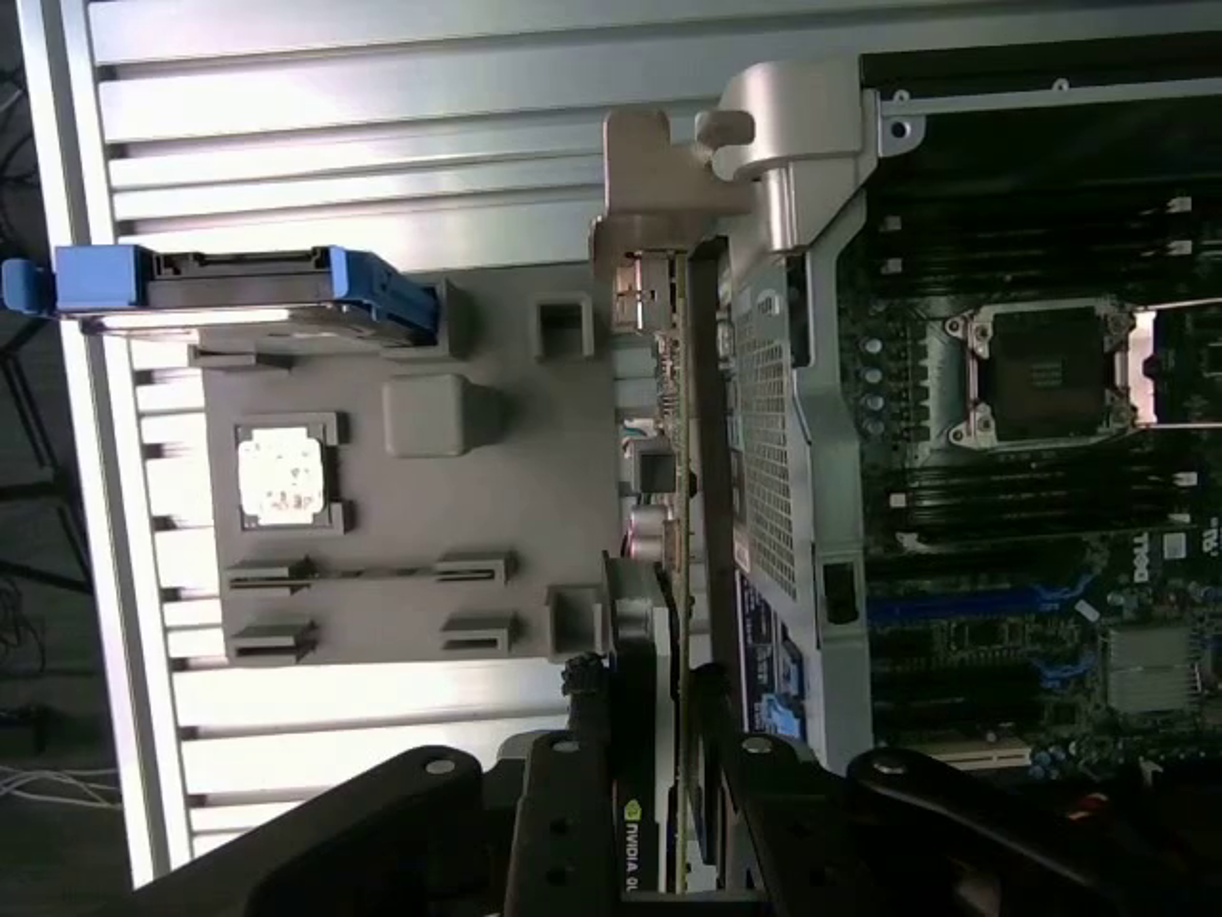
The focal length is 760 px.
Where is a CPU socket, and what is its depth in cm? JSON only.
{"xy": [1045, 362], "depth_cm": 38.2}
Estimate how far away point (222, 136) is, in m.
0.396
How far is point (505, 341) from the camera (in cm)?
39.8
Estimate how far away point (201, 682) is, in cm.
42.0
